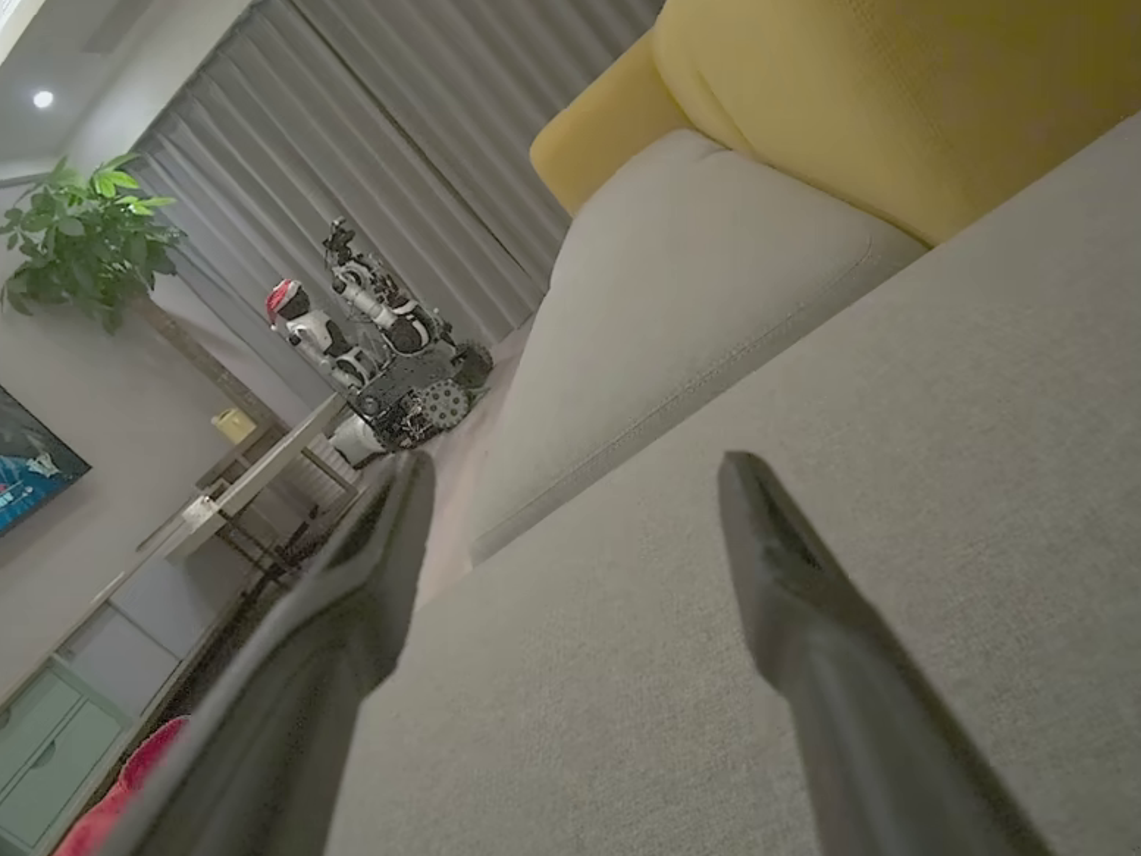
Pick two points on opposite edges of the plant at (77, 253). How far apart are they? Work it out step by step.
Real size: about 71.9 cm
Opposite edges: (21, 312), (136, 194)
Size in the image = sqrt((136 - 21)^2 + (312 - 194)^2) = 165 px
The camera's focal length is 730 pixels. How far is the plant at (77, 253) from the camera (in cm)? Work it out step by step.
Depth = focal length * real size / size in the image = 730 * 71.9 / 165 = 318.1 cm
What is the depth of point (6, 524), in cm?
243.7
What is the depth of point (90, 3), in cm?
311.6
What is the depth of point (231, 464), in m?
3.036
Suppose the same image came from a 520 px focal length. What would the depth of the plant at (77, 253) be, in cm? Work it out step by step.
Depth = focal length * real size / size in the image = 520 * 71.9 / 165 = 226.6 cm
